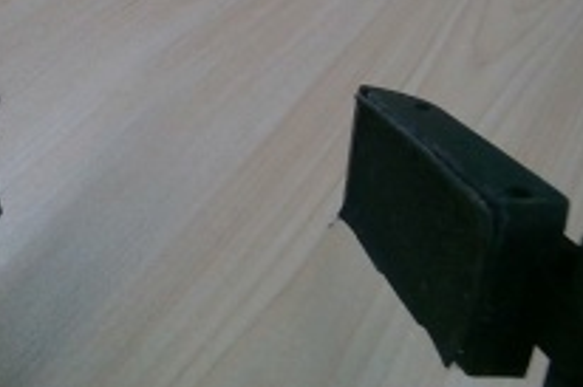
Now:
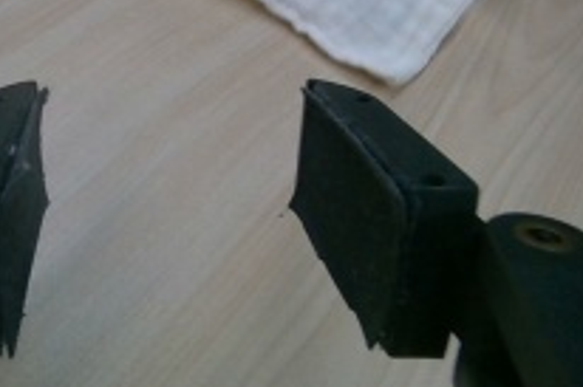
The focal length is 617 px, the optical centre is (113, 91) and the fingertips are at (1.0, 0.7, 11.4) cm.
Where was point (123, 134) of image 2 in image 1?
[99, 91]
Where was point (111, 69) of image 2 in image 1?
[88, 28]
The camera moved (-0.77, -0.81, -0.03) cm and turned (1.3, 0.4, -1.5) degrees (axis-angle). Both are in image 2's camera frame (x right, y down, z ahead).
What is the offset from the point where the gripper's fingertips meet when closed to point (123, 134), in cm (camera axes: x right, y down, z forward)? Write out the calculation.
In image 1: (99, 91)
Lens distortion: small
Corrected for the turn = (99, 91) rotated by (-1.3, -0.4, 1.5) degrees = (95, 105)
Parallax in y = 105 - 134 = -29 px
Pixels from centre = 105 - 91 = 14 px
Depth = (focal length · move down - pixels from centre · move ahead) / parallax = (617 · (-0.81) - 14 · (-0.03)) / (-29) = (-499.77 - (-0.42)) / (-29) = -499.35 / (-29) = 17.2 cm
Right of the camera = (x - centre x) · depth / focal length = (123 - 113) · 17.2 / 617 = 0.3 cm
Down from the camera = (y - centre y) · depth / focal length = (134 - 91) · 17.2 / 617 = 1.2 cm
Offset = (right, down, depth) - fingertips = (0.3, 1.2, 17.2) - (1.0, 0.7, 11.4) = (-0.7, 0.5, 5.8) cm
Between the fingers? no
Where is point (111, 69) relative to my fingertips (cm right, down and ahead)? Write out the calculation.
In image 1: (88, 28)
Lens distortion: small
Corrected for the turn = (88, 28) rotated by (-1.3, -0.4, 1.5) degrees = (85, 41)
Parallax in y = 41 - 69 = -28 px
Pixels from centre = 41 - 91 = -50 px
Depth = (focal length · move down - pixels from centre · move ahead) / parallax = (617 · (-0.81) - (-50) · (-0.03)) / (-28) = (-499.77 - 1.5) / (-28) = -501.27 / (-28) = 17.9 cm
Right of the camera = (x - centre x) · depth / focal length = (111 - 113) · 17.9 / 617 = -0.1 cm
Down from the camera = (y - centre y) · depth / focal length = (69 - 91) · 17.9 / 617 = -0.6 cm
Offset = (right, down, depth) - fingertips = (-0.1, -0.6, 17.9) - (1.0, 0.7, 11.4) = (-1.1, -1.3, 6.5) cm
Between the fingers? no
